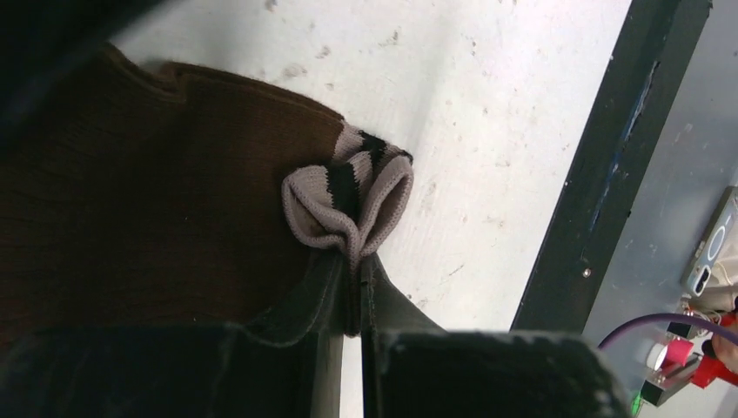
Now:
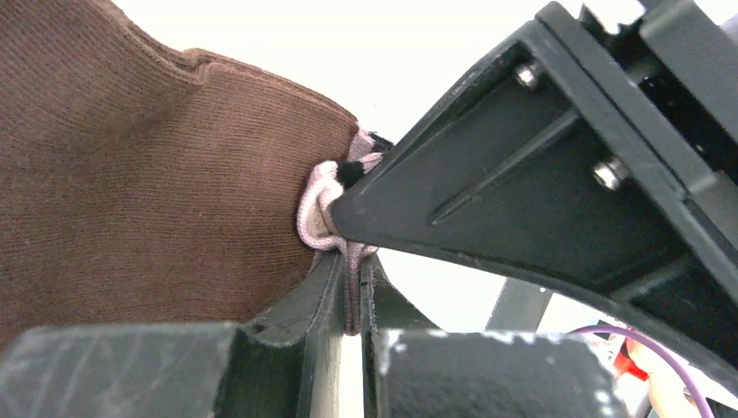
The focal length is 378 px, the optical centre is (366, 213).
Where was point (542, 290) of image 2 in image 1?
[587, 273]
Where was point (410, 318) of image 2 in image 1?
on the gripper
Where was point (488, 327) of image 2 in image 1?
[517, 317]
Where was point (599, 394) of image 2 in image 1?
on the gripper
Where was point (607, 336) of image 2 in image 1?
[684, 332]
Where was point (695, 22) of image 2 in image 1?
out of view
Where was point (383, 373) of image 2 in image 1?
on the gripper
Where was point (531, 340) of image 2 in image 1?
on the gripper
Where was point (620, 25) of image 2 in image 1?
out of view
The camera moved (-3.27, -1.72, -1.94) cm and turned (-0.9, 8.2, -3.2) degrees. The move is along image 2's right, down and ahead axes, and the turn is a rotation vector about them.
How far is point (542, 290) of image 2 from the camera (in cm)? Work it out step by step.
Same point in image 1: (587, 273)
Lens distortion: small
Without the rotation = (587, 273) rotated by (0.9, -8.2, 3.2) degrees = (516, 273)
Parallax in x = 516 - 542 = -26 px
Pixels from centre = 516 - 366 = 150 px
Depth = (focal length * move right - pixels from centre * move ahead) / parallax = (378 * (-3.27) - 150 * (-1.94)) / (-26) = (-1236.06 - (-291)) / (-26) = -945.06 / (-26) = 36.3 cm
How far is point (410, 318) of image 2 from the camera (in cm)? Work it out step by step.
Same point in image 1: it moves with the camera, so can't triangulate
Depth ~ 8.2 cm
